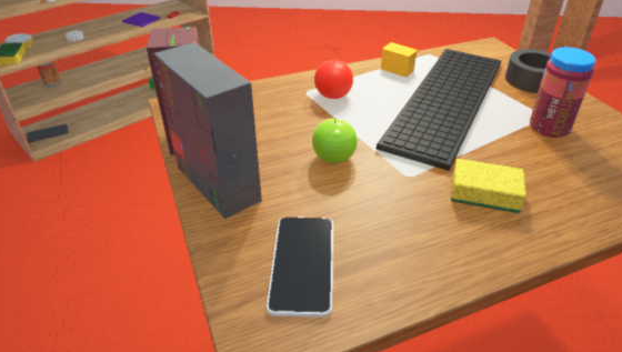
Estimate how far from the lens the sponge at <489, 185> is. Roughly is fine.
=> 706 mm
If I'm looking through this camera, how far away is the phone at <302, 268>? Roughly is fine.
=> 628 mm
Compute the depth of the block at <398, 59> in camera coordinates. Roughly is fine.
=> 1027 mm
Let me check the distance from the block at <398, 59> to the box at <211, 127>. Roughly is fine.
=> 553 mm
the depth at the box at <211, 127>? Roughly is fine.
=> 609 mm
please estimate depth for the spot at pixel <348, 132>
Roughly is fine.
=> 769 mm
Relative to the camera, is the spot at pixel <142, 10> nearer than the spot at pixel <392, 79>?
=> Nope
